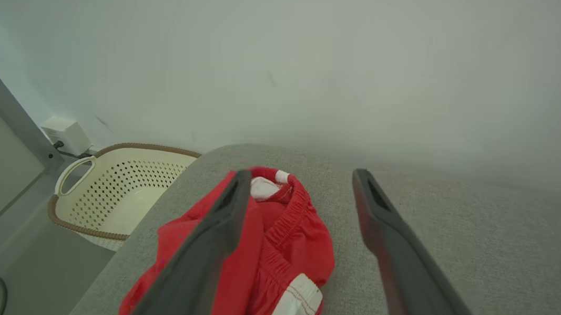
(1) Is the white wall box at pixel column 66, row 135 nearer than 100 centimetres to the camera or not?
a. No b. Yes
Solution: b.
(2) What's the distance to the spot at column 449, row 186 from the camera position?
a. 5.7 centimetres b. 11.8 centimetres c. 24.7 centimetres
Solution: c.
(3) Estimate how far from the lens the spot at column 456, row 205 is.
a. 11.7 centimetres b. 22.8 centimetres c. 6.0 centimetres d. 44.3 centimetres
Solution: b.
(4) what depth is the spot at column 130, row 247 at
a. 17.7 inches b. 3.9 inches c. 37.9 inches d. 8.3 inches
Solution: d.
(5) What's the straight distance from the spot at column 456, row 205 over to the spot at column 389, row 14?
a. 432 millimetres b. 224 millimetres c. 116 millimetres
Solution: b.
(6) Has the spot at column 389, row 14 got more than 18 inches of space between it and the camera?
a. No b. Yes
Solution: a.
